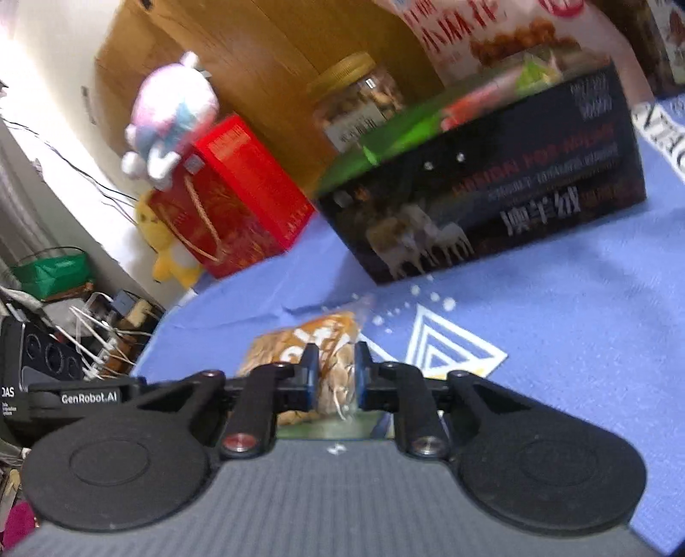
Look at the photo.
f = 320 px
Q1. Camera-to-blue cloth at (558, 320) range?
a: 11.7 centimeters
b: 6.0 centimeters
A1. a

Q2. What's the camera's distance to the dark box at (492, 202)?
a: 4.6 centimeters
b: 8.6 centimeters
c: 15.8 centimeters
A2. c

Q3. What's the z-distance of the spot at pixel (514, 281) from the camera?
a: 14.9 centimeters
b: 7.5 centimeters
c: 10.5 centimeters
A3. a

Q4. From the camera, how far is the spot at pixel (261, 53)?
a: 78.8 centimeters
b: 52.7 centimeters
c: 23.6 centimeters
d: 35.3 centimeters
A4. d

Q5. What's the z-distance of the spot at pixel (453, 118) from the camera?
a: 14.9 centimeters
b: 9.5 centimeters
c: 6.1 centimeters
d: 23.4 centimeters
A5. a

